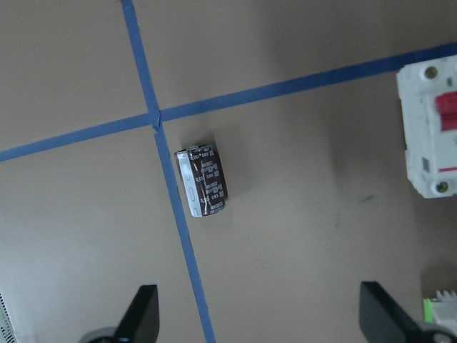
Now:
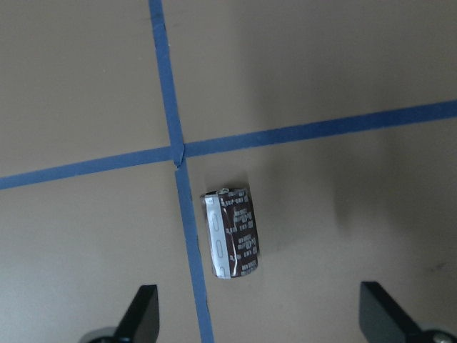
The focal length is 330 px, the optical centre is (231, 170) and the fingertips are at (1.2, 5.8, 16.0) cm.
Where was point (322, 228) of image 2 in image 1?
[276, 173]
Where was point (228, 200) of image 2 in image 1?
[196, 155]
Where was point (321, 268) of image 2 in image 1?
[277, 205]
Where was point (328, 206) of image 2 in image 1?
[279, 155]
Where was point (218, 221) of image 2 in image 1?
[188, 172]
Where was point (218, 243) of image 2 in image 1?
[191, 190]
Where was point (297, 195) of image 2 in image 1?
[254, 147]
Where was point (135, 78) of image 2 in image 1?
[112, 56]
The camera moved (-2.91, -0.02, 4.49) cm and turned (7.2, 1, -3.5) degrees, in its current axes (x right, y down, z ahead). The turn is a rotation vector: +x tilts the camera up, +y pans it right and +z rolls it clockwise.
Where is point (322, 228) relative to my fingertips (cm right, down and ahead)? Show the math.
In image 1: (276, 173)
Lens distortion: small
With the camera's turn undone = (276, 173) rotated by (-7.2, -1, 3.5) degrees = (269, 217)
Shift in x = 269 - 322 = -53 px
Pixels from centre = 269 - 231 = 38 px
Depth = (focal length * move right - pixels from centre * move ahead) / shift = (330 * (-2.91) - 38 * 4.49) / (-53) = (-960.3 - 170.62) / (-53) = -1130.92 / (-53) = 21.3 cm
Right of the camera = (x - centre x) * depth / focal length = (322 - 231) * 21.3 / 330 = 5.9 cm
Down from the camera = (y - centre y) * depth / focal length = (228 - 170) * 21.3 / 330 = 3.7 cm
Offset = (right, down, depth) - fingertips = (5.9, 3.7, 21.3) - (1.2, 5.8, 16.0) = (4.7, -2.1, 5.3) cm
If I closed now, would that point be between the fingertips? no
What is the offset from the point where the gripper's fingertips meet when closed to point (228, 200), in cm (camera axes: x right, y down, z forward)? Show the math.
In image 1: (196, 155)
Lens distortion: small
With the camera's turn undone = (196, 155) rotated by (-7.2, -1, 3.5) degrees = (190, 194)
Shift in x = 190 - 228 = -38 px
Pixels from centre = 190 - 231 = -41 px
Depth = (focal length * move right - pixels from centre * move ahead) / shift = (330 * (-2.91) - (-41) * 4.49) / (-38) = (-960.3 - (-184.09)) / (-38) = -776.21 / (-38) = 20.4 cm
Right of the camera = (x - centre x) * depth / focal length = (228 - 231) * 20.4 / 330 = -0.2 cm
Down from the camera = (y - centre y) * depth / focal length = (200 - 170) * 20.4 / 330 = 1.9 cm
Offset = (right, down, depth) - fingertips = (-0.2, 1.9, 20.4) - (1.2, 5.8, 16.0) = (-1.4, -3.9, 4.4) cm
If I closed now, would that point be between the fingertips? no
